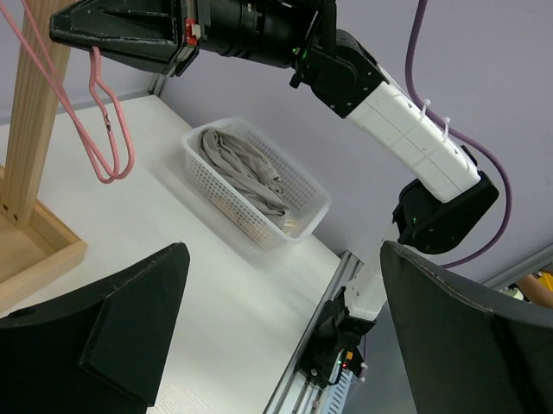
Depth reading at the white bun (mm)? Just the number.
White bun not visible

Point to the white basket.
(220, 200)

